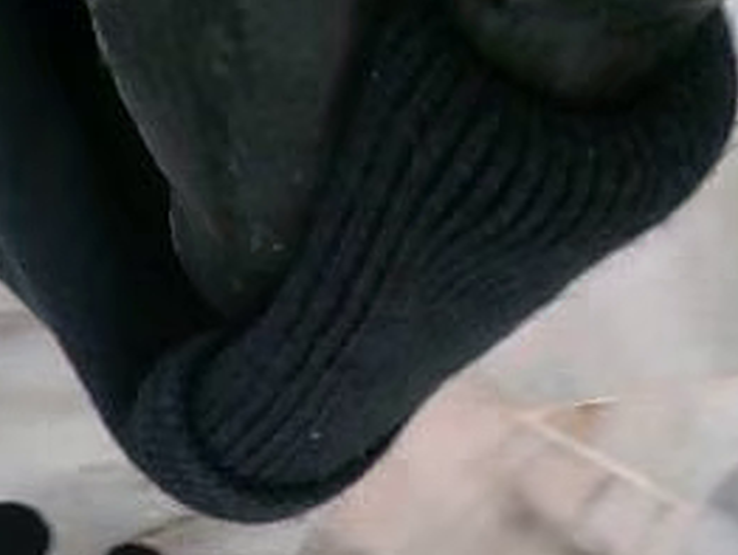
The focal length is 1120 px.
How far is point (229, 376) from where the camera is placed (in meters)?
0.08

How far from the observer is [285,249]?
7.0cm

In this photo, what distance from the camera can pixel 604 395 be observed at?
35.33 inches

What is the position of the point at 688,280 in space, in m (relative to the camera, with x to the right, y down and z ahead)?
(0.236, 0.004, 0.854)

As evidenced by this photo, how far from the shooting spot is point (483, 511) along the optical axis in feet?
3.08

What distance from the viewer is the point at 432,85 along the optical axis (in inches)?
2.94

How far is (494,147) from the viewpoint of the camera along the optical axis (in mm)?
73

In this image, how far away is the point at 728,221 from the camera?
0.83 m

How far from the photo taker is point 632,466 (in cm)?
93.2

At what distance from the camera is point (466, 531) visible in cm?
94.8
